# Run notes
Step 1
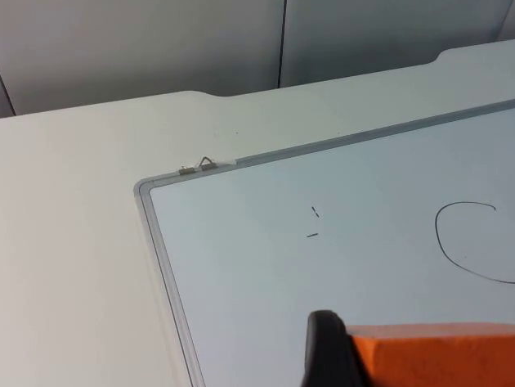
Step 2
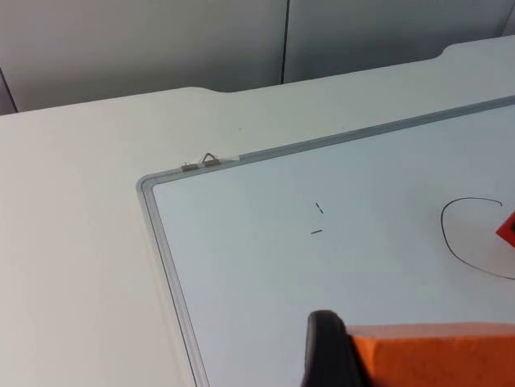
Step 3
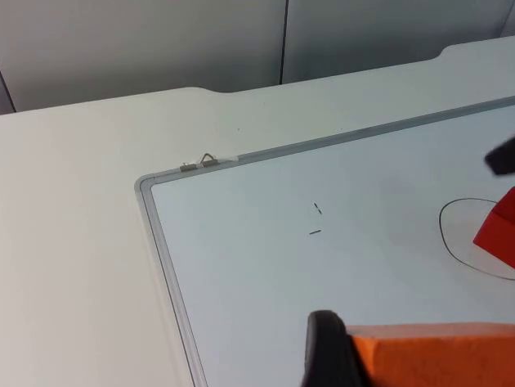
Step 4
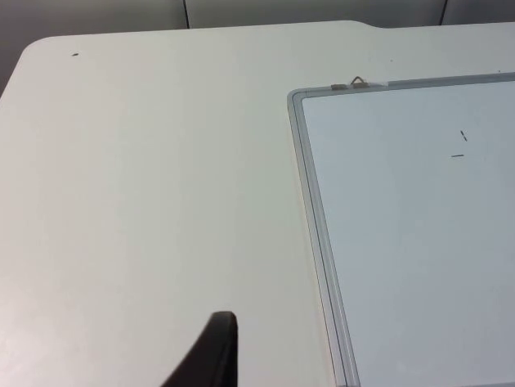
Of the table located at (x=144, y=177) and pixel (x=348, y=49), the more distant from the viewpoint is pixel (x=348, y=49).
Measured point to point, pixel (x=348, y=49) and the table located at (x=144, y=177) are 34.4 centimetres apart.
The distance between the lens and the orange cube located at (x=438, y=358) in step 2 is 9.9 centimetres.
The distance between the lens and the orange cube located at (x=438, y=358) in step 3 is 10.0 centimetres.
